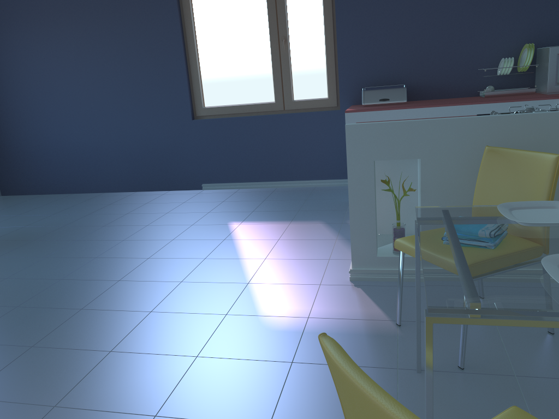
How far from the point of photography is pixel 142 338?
2106 millimetres

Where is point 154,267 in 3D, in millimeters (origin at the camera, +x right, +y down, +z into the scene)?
(-755, 352, 2931)

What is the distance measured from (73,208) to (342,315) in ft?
11.2

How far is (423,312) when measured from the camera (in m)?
2.12

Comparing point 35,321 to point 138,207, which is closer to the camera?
point 35,321

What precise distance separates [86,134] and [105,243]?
82.7 inches

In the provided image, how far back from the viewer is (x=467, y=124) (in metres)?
2.18

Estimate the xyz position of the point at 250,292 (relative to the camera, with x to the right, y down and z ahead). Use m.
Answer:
(-0.15, 0.42, 2.47)

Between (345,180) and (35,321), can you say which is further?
(345,180)

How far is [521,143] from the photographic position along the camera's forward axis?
84.8 inches

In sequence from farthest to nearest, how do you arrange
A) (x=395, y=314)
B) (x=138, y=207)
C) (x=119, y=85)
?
1. (x=119, y=85)
2. (x=138, y=207)
3. (x=395, y=314)

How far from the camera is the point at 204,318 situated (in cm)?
223

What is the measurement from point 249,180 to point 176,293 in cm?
243

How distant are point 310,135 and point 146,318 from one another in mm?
2756

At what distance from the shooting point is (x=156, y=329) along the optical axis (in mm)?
2170

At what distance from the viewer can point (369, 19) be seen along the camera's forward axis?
13.7 feet

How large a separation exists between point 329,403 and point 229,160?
138 inches

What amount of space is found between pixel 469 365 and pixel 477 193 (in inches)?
27.6

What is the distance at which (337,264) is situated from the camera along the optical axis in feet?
8.97

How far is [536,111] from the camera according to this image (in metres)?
2.31

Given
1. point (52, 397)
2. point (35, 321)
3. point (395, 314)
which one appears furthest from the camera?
point (35, 321)

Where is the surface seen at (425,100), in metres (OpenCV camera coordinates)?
(1.27, -0.95, 4.21)

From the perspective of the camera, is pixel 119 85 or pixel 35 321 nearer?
pixel 35 321
